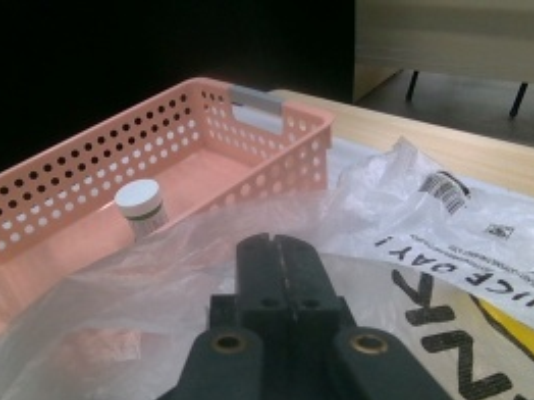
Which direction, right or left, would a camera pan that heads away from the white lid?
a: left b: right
b
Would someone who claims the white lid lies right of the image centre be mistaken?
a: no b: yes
b
